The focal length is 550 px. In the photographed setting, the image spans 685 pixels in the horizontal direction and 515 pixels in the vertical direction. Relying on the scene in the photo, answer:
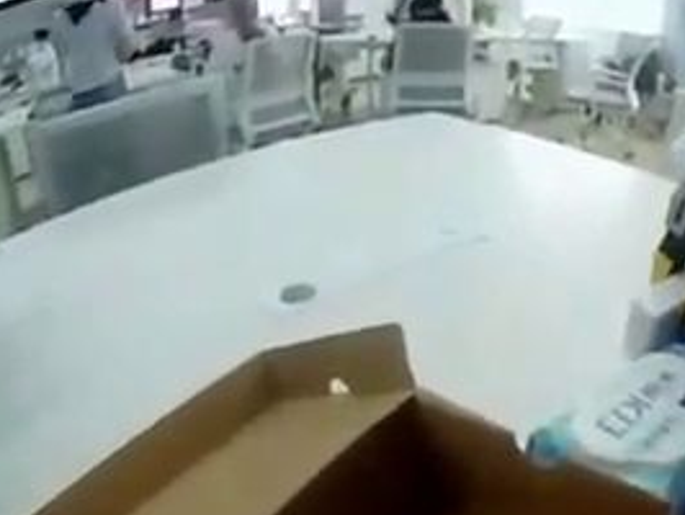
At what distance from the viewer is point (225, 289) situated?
601mm

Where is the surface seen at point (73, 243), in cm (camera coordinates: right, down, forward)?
(-43.8, -4.1, 80.3)

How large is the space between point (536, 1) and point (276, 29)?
2901 mm

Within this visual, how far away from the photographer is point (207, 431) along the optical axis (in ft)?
1.198

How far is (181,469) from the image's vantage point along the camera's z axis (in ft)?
1.138

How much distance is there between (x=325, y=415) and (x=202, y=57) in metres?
3.199

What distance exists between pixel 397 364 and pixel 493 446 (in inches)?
2.83

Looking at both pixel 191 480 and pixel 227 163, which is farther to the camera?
pixel 227 163

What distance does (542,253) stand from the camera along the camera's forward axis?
2.006 ft

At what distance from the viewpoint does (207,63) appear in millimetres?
2949

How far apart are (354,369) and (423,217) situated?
423 mm

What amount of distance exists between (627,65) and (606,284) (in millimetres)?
3964

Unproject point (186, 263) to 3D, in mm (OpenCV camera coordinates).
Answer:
(-198, 2, 673)

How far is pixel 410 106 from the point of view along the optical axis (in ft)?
9.347

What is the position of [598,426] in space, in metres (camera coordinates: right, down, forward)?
(0.146, 0.096, 0.278)

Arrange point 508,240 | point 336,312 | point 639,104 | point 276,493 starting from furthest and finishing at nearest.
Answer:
point 639,104 → point 508,240 → point 336,312 → point 276,493

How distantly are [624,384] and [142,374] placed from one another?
40.7cm

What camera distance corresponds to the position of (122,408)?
44.0 centimetres

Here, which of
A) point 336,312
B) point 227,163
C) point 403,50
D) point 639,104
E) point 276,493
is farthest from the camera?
point 639,104

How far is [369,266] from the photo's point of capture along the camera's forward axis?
24.15 inches

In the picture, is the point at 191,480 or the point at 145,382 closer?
the point at 191,480

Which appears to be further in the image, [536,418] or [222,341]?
[222,341]

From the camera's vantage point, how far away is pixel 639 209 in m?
0.726
